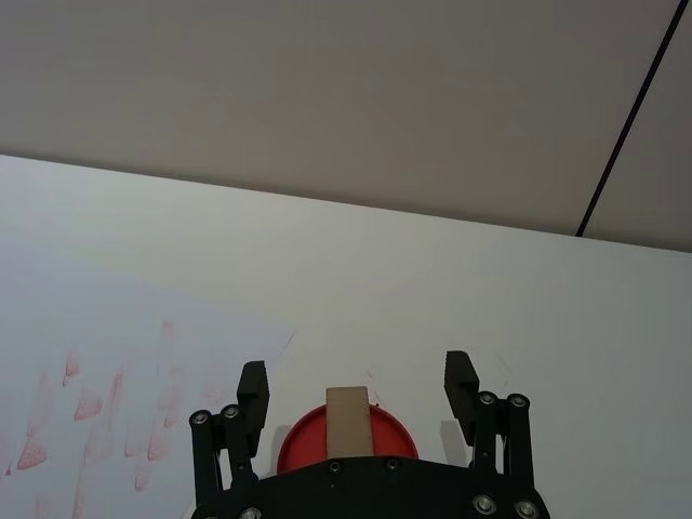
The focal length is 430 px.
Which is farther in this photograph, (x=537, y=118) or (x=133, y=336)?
(x=537, y=118)

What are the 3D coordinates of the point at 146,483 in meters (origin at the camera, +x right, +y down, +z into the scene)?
(-0.095, 0.108, 0.203)

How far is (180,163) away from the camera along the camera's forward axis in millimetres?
392

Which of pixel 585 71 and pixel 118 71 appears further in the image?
pixel 118 71

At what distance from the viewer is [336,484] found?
107 mm

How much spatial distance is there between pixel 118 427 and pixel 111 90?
0.280 m

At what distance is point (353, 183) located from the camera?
363 mm

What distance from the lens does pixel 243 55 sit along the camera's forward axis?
12.30 inches

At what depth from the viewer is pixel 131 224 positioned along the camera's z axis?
1.135 ft

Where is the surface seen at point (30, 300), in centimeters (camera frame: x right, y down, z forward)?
(-21.0, 2.7, 28.3)

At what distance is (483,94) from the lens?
291mm

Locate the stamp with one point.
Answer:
[349,420]

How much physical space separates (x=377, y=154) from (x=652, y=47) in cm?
18.4

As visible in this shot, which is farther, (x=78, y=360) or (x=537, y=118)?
(x=537, y=118)

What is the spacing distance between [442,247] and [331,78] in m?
0.151

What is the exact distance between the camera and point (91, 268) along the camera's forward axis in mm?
307

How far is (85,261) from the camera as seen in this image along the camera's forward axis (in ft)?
1.023

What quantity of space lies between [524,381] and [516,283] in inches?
3.08
